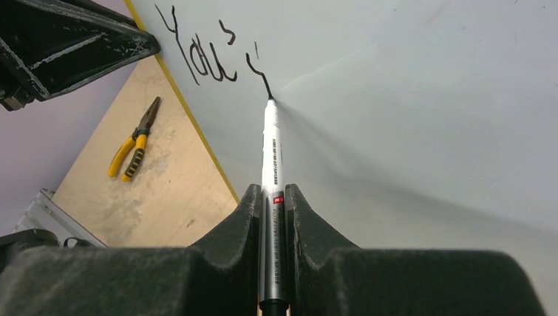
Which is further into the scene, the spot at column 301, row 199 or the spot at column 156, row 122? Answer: spot at column 156, row 122
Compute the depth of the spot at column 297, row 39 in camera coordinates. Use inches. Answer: 6
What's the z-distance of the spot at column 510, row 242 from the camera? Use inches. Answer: 7
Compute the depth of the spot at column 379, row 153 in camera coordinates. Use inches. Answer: 7
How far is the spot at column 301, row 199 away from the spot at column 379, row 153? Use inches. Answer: 3
